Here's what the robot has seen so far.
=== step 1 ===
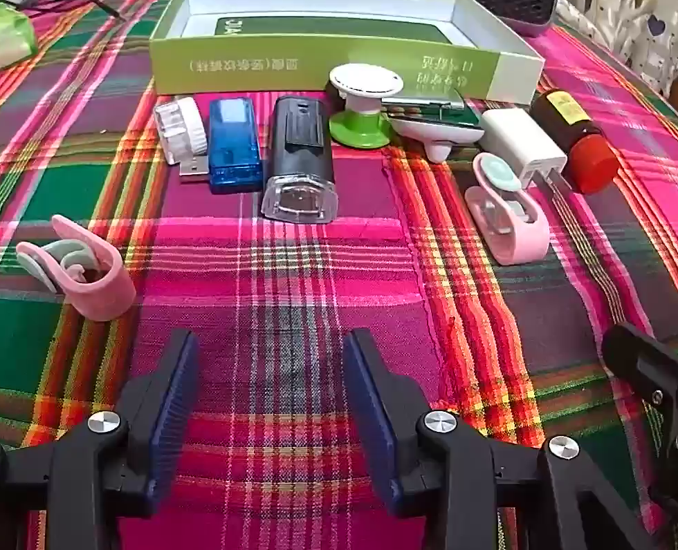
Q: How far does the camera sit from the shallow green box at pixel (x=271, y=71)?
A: 209 mm
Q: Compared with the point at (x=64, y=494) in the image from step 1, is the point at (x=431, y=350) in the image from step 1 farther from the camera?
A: yes
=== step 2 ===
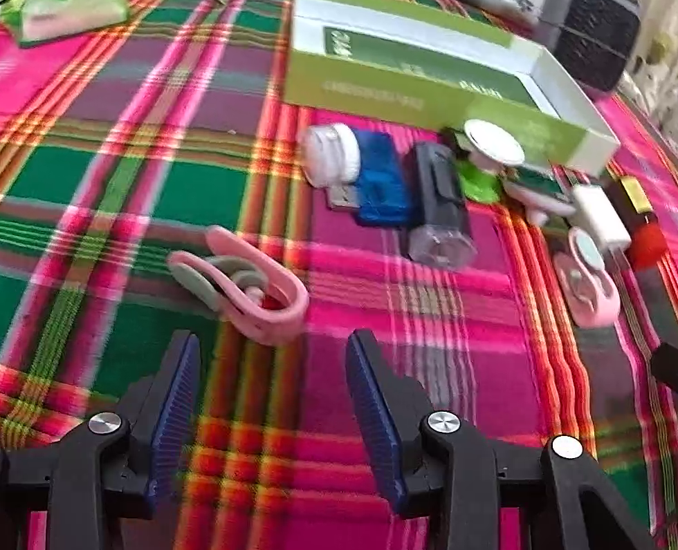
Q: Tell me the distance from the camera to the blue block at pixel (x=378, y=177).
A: 186 mm
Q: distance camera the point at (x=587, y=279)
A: 179 mm
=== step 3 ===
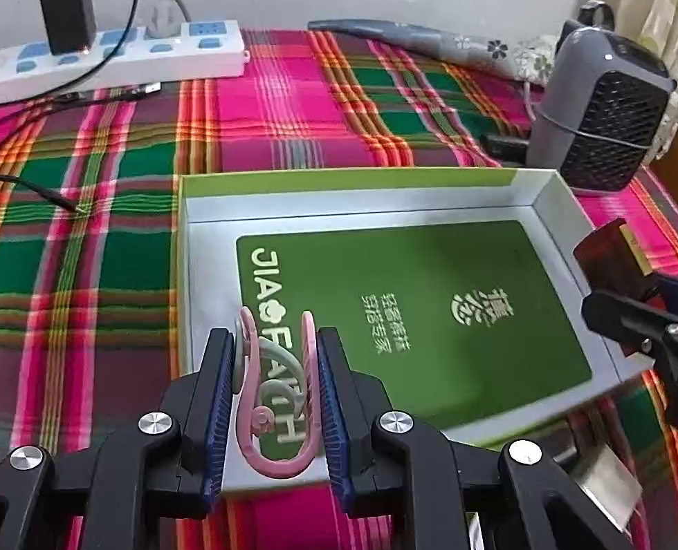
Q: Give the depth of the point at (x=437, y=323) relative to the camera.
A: 213 mm
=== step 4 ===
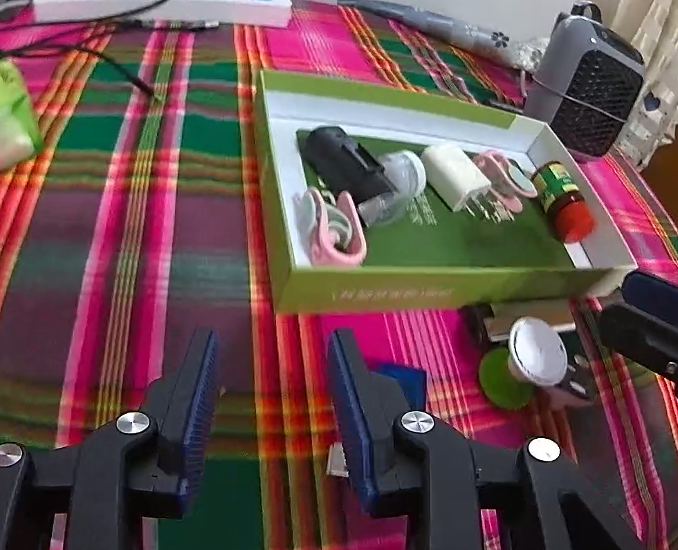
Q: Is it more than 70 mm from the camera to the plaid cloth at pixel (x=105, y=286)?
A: yes
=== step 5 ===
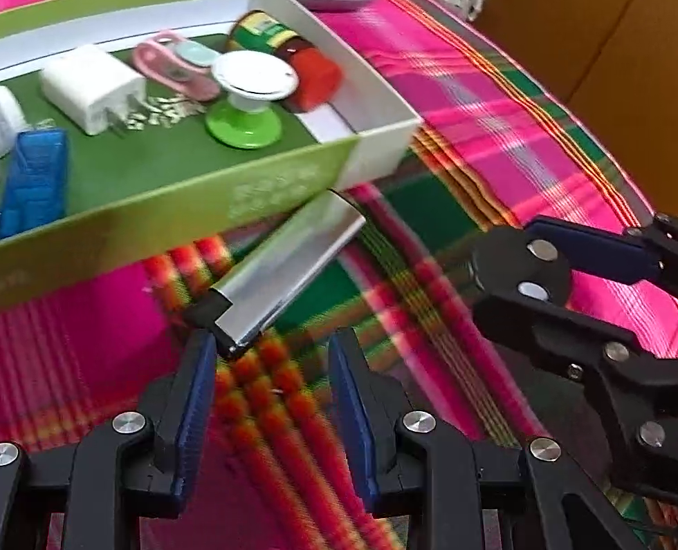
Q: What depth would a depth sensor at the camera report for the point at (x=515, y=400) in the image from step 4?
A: 188 mm
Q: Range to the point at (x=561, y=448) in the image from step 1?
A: 73 mm
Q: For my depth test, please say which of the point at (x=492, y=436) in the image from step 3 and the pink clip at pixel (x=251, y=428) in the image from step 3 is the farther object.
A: the point at (x=492, y=436) in the image from step 3
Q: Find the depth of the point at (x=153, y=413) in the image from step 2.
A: 78 mm
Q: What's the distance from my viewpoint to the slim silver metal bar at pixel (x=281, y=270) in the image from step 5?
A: 139 mm
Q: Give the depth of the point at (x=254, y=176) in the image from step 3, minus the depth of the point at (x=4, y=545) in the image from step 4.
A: 164 mm
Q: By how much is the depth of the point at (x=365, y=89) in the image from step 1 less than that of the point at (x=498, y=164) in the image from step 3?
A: 133 mm
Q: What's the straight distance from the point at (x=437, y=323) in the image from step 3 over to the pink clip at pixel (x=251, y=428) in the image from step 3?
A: 133 mm
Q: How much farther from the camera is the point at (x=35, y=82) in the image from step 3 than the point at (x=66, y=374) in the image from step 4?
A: 119 mm
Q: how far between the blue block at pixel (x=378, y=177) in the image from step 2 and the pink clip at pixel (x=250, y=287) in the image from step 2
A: 82 mm
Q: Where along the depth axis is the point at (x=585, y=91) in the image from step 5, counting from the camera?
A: 813 mm
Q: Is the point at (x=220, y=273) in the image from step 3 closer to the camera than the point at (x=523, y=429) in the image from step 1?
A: no
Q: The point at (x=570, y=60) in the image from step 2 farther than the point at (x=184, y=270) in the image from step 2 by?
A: 206 mm
